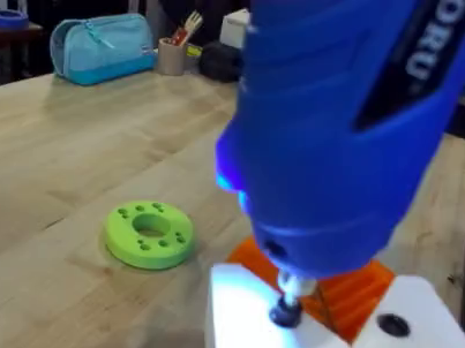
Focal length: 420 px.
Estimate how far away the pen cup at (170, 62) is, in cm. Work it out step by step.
True size: about 5.9 cm
Opposite edges: (169, 75), (172, 44)
Size in the image = sqrt((172 - 169)^2 + (75 - 44)^2) = 31 px
Depth = focal length * true size / size in the image = 420 * 5.9 / 31 = 79.9 cm
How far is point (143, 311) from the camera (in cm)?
35.4
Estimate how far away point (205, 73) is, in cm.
88.7
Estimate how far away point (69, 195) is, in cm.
46.9
